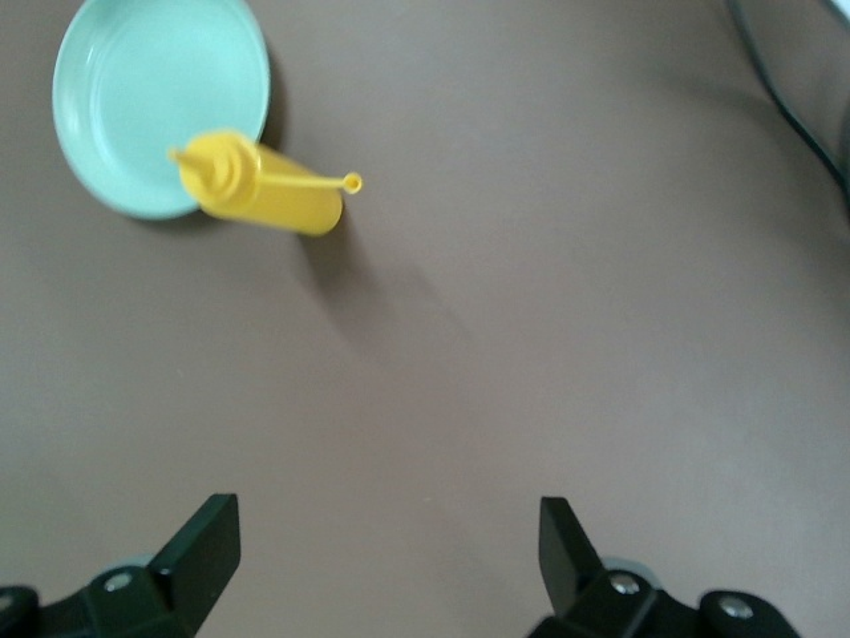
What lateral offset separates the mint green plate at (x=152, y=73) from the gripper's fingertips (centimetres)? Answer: 22.3 cm to the left
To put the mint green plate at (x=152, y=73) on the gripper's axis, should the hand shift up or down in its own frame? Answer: up
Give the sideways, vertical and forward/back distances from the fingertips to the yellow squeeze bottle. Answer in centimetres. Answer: 9.2 cm to the left / 12.3 cm up / 13.1 cm forward
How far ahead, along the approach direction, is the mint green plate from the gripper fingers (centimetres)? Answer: ~30.5 cm
